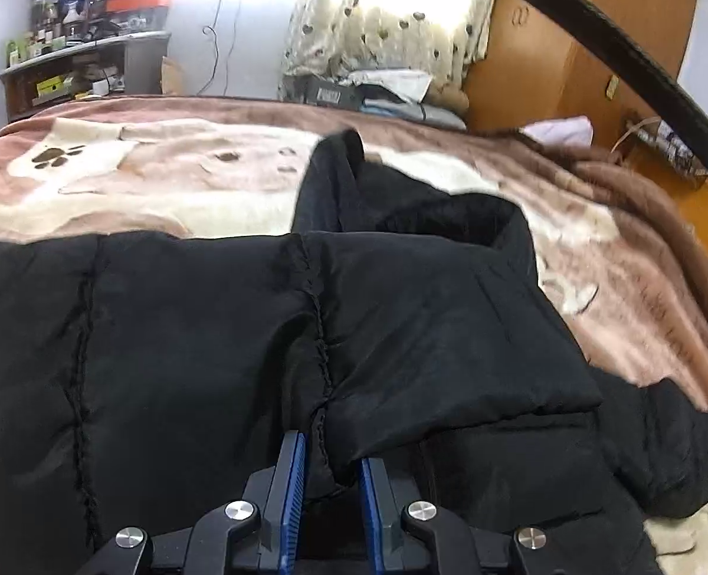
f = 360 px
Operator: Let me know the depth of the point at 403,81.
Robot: approx. 1.373 metres
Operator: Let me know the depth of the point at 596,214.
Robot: approx. 0.685 metres
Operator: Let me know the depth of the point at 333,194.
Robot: approx. 0.321 metres
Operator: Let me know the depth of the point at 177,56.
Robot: approx. 1.321 metres
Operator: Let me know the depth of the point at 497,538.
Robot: approx. 0.060 metres
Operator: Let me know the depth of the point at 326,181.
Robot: approx. 0.326 metres
